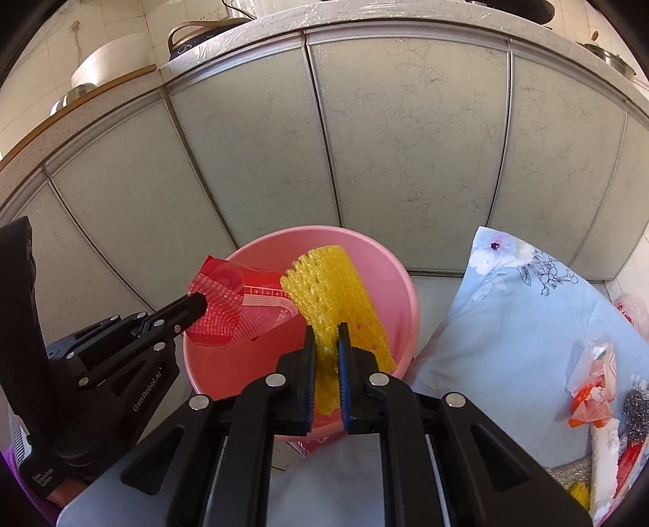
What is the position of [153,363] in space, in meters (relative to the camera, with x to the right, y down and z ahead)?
(-0.081, 0.045, 0.091)

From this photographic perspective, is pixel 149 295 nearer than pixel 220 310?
No

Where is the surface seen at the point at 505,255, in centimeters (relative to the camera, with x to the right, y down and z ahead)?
(18.9, -1.3, 21.3)

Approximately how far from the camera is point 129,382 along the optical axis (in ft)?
0.263

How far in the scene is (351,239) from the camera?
10.55 inches

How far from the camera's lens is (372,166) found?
1.701 feet

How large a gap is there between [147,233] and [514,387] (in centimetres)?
68.6

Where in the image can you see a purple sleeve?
(28, 495)

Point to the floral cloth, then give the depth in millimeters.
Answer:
(507, 316), 176 millimeters

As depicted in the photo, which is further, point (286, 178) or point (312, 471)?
point (286, 178)

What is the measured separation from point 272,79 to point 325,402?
54.5cm

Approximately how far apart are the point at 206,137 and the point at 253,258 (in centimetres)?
45.4

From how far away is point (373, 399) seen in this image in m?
0.072

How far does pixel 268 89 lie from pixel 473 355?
0.560 m

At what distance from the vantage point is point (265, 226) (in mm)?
739

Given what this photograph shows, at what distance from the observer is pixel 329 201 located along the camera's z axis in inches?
24.46

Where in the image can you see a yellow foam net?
(333, 292)

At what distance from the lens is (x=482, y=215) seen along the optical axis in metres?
0.533

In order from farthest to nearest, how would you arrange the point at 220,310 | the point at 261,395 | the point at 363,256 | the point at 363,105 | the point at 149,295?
the point at 149,295 > the point at 363,105 > the point at 363,256 > the point at 220,310 > the point at 261,395

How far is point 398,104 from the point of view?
0.395 m
